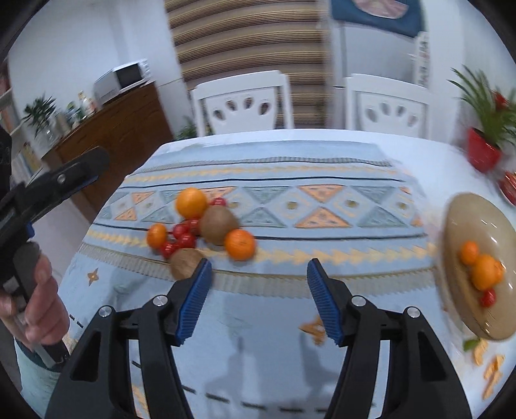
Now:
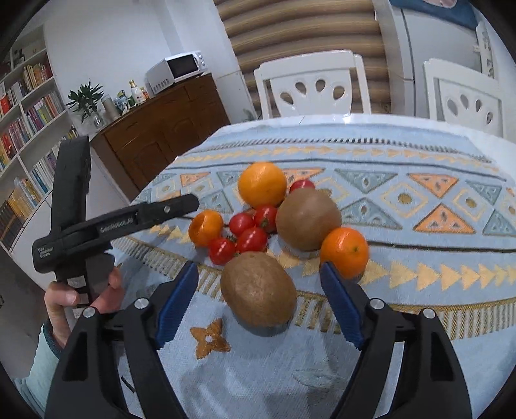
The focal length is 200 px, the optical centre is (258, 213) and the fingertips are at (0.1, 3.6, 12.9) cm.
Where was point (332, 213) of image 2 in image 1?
[231, 221]
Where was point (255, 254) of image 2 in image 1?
[188, 250]
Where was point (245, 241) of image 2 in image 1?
[183, 242]
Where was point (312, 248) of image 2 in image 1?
[222, 243]
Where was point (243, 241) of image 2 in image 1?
[181, 242]
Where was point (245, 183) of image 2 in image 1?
[179, 204]
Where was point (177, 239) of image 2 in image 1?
[137, 245]
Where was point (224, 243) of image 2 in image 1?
[170, 245]
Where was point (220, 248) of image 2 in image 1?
[166, 248]
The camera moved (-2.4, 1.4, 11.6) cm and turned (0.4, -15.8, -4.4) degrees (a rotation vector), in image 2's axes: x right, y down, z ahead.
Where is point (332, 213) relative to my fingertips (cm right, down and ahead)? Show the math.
In image 1: (231, 221)
Lens distortion: too large to triangulate
Depth ≈ 16.0 cm
Right of the camera ≈ 6.2 cm
Down from the camera ≈ 0.0 cm
Offset = (right, down, depth) - fingertips = (6.2, 0.0, 16.0) - (0.1, 3.6, 12.9) = (6.1, -3.6, 3.1) cm
Between the fingers? no
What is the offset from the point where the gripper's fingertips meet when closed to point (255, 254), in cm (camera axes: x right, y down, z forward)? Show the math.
In image 1: (188, 250)
Lens distortion: too large to triangulate
Depth ≈ 14.5 cm
Right of the camera = (x - centre x) × depth / focal length = (255 - 258) × 14.5 / 200 = -0.2 cm
Down from the camera = (y - centre y) × depth / focal length = (254 - 213) × 14.5 / 200 = 3.0 cm
Offset = (right, down, depth) - fingertips = (-0.2, 3.0, 14.5) - (0.1, 3.6, 12.9) = (-0.3, -0.6, 1.6) cm
Between the fingers? no
